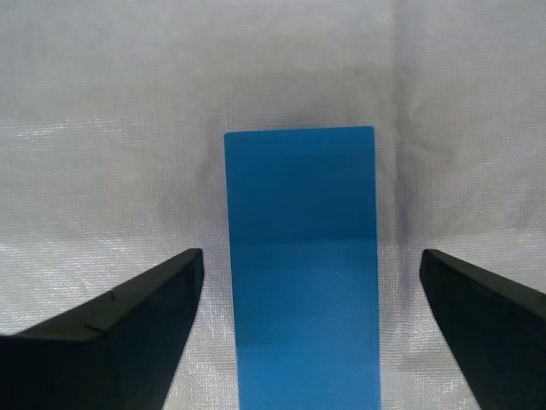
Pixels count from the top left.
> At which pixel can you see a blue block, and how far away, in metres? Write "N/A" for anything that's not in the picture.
(302, 265), 0.089 m
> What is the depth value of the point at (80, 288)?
0.125 m
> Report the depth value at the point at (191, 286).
0.096 m
